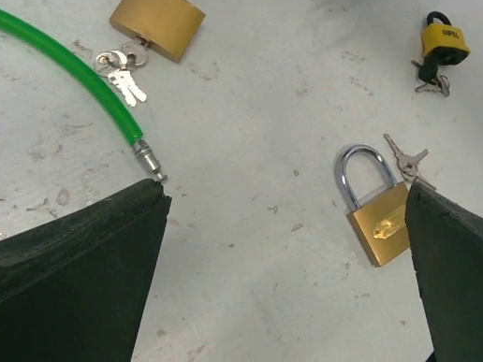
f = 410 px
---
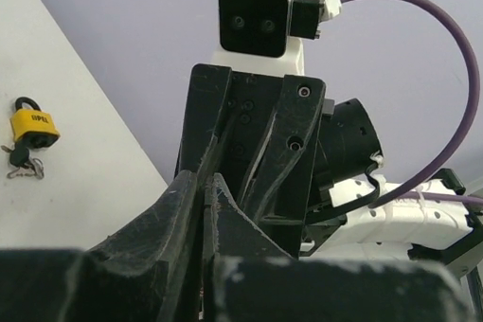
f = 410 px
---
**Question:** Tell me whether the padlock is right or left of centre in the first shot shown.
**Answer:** right

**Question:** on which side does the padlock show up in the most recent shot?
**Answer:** left

